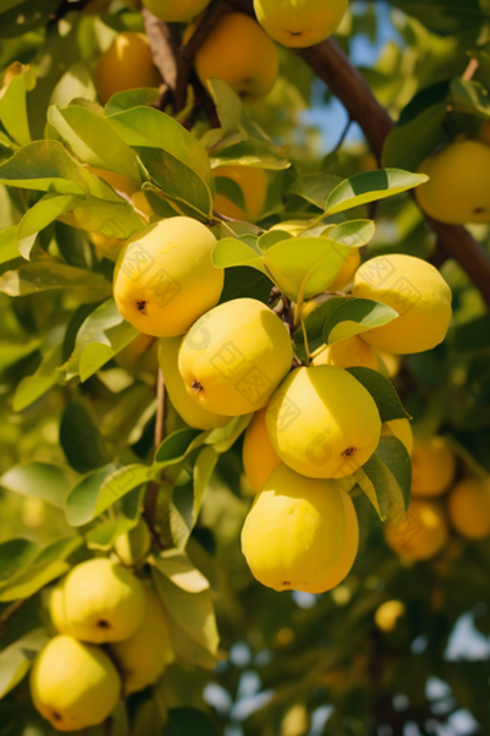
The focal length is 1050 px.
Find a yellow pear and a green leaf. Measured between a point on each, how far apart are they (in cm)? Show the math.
Yellow pear: at (294, 530), depth ≈ 61.0 cm
Green leaf: at (371, 188), depth ≈ 62.8 cm
Offset in the image plane ≈ 20.7 cm
Depth offset = 62.8 - 61.0 = 1.8 cm
Straight-line distance = √(offset in the image plane² + depth offset²) = √(20.7² + 1.8²) = 20.8 cm
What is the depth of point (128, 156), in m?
0.694
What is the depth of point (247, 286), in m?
0.743
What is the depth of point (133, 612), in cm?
81.9
